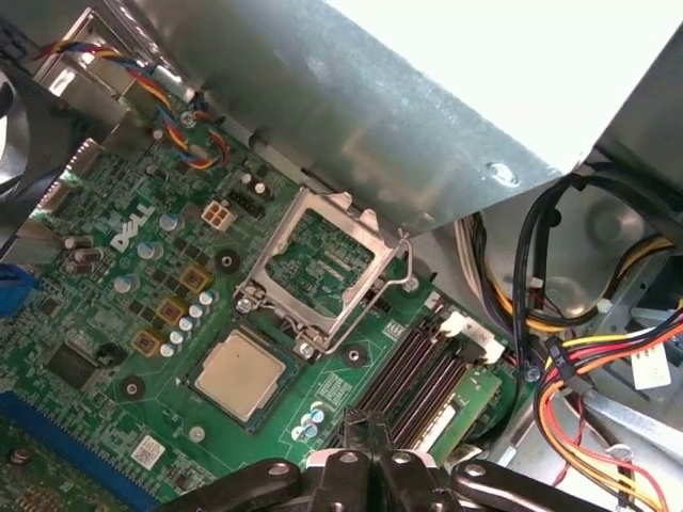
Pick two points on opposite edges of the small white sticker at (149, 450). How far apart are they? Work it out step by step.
True size ~ 1.3 cm
Edge pixels: (140, 463), (156, 441)
Size in the image = sqrt((156 - 140)**2 + (463 - 441)**2) = 27 px
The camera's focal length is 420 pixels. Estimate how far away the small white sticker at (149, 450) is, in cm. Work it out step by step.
Depth = focal length * true size / size in the image = 420 * 1.3 / 27 = 20.2 cm
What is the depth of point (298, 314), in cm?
19.8
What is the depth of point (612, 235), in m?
0.218
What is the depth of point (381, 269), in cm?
17.6
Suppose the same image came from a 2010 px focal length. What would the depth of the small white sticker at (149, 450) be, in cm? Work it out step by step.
Depth = focal length * true size / size in the image = 2010 * 1.3 / 27 = 96.8 cm
